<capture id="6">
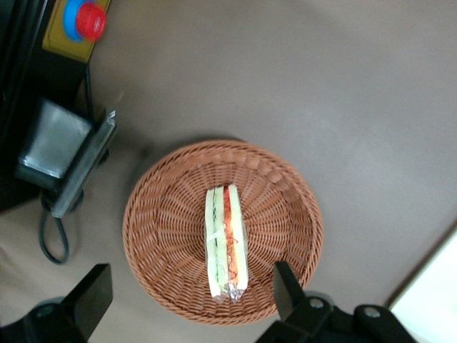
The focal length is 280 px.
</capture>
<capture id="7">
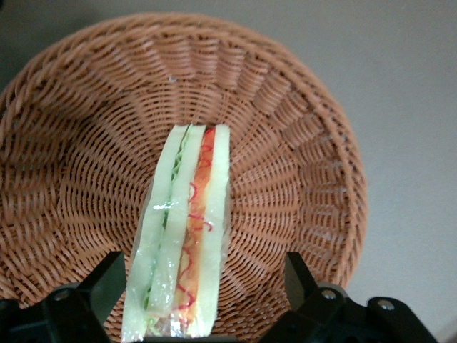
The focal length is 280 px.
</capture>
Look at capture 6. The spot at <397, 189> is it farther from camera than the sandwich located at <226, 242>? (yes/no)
Yes.

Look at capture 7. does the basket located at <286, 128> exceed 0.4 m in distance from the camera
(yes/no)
No.

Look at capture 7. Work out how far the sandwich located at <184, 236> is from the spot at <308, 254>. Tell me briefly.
Just about 0.131 m.

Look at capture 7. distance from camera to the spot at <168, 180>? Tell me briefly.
I'd estimate 0.189 m.

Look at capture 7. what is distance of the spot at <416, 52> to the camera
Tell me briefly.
Looks like 0.259 m.

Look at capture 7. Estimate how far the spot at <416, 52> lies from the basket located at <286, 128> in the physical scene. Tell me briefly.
Around 0.151 m, point to point.

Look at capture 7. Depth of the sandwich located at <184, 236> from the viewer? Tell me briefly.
0.165 m.

